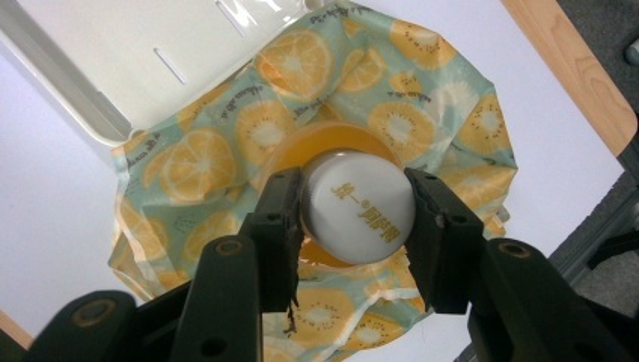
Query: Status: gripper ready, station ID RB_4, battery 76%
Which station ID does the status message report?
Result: RB_4
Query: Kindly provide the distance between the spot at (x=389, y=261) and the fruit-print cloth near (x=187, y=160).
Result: 0.143m
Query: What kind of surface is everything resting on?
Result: Things are resting on a white tabletop with light wood-look edges.
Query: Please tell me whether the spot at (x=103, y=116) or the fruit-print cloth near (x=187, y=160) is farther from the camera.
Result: the spot at (x=103, y=116)
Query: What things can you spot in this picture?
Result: A white-capped orange container, fruit-print material, a white tray and black gripper fingers
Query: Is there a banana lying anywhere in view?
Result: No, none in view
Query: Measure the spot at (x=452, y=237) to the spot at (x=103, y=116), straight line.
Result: 0.269m
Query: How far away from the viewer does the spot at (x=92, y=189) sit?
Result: 0.259m
